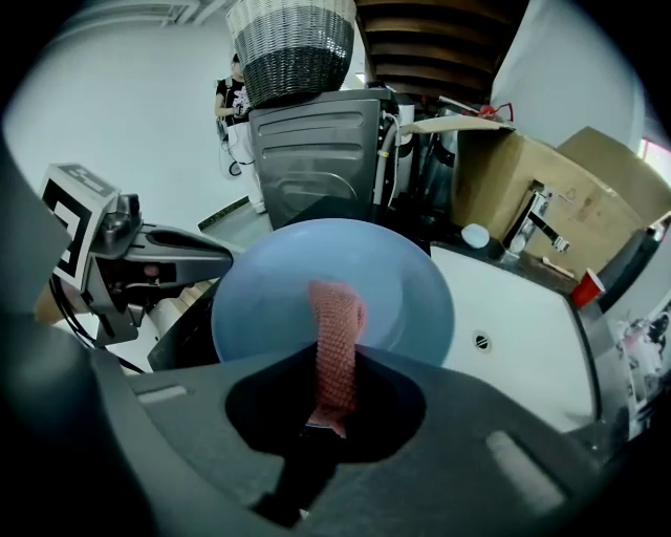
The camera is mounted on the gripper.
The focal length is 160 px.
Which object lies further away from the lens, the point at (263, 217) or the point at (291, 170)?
Farther: the point at (263, 217)
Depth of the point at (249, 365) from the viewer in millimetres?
About 61mm.
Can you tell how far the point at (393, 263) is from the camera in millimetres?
It's 211mm away.
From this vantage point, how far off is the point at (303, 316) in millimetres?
Around 173mm.
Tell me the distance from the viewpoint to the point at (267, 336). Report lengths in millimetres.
About 154mm from the camera.
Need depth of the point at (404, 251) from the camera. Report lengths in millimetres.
Its depth is about 208mm.
